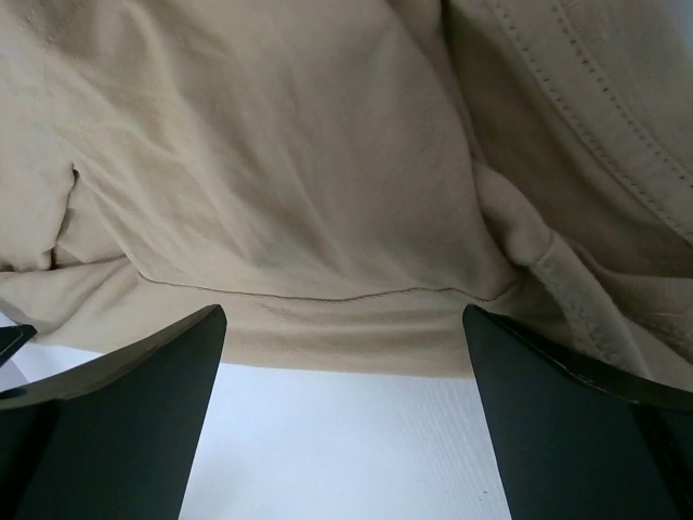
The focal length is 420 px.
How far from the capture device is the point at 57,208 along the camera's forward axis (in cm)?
28.3

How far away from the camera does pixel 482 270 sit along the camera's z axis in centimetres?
12.7

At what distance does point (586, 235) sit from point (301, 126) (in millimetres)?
91

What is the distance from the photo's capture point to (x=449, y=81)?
0.114 metres

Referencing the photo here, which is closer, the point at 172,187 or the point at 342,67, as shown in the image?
the point at 342,67

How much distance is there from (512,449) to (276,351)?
138 mm

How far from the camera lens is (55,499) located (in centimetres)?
6.8

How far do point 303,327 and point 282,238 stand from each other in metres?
0.053

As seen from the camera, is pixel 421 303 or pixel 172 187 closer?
pixel 421 303

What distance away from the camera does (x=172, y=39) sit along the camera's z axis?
14.4cm

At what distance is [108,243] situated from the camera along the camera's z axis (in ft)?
0.917

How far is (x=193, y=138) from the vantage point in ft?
0.527

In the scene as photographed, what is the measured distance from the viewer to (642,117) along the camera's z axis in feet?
0.326

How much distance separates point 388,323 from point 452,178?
7.3cm

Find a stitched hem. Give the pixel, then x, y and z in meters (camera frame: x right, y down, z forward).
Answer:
[606, 98], at (0.059, -0.038, 0.098)

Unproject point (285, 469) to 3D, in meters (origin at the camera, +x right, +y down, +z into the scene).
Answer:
(-0.055, 0.172, 0.346)

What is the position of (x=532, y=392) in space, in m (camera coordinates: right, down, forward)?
(0.042, 0.031, 0.099)

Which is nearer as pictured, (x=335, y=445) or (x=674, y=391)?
(x=674, y=391)
